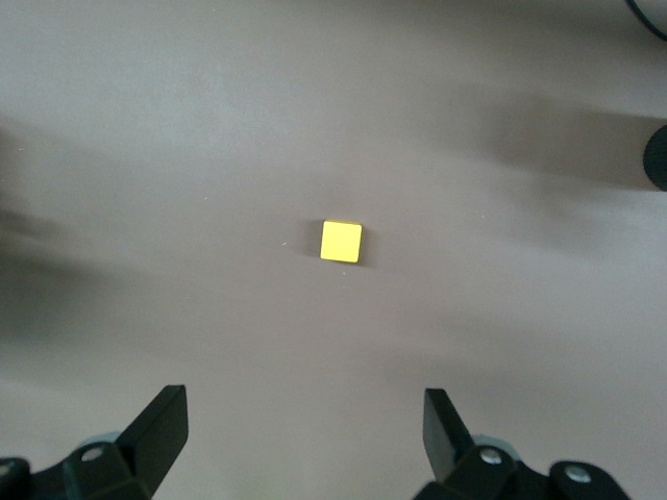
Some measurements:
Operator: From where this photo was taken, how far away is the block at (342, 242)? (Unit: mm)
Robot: 536
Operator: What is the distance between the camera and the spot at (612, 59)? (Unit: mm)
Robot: 528
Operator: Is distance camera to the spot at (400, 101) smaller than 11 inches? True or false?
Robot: False
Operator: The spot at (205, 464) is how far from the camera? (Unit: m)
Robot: 0.635
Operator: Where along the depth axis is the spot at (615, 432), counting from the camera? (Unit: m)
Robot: 0.596
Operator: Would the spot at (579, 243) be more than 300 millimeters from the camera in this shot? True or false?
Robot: True
